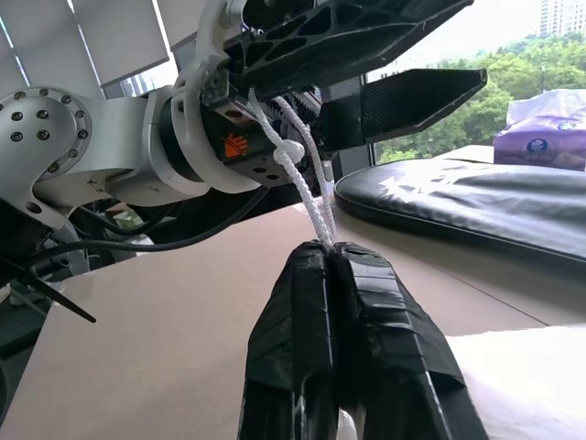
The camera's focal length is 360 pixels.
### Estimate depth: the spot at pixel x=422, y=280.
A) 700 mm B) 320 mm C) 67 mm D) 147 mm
B

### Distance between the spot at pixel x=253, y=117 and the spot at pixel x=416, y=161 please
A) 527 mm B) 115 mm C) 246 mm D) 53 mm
A

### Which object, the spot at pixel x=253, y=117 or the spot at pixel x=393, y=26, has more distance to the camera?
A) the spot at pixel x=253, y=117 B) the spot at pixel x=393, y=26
A

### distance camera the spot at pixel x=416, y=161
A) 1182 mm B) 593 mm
B

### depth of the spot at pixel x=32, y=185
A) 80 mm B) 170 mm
B

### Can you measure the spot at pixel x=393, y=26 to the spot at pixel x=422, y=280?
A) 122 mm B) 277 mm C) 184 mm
B

